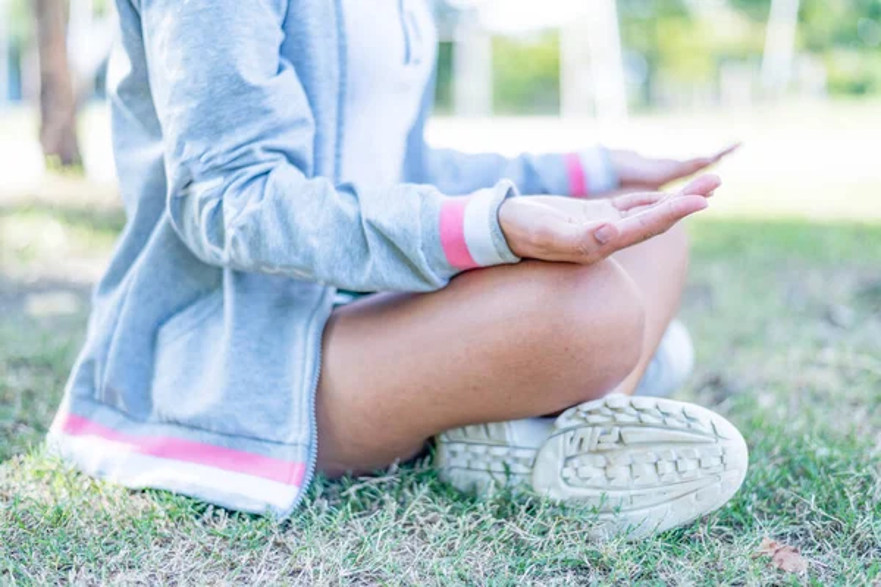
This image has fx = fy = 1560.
the hoodie cuff at (475, 229) width across: 0.08 m.
the white sneaker at (607, 460) maximum length: 0.26 m.
the white sneaker at (607, 460) depth (from camera): 1.32 m.
sensor-to-hoodie cuff at (475, 229) distance: 1.25 m.
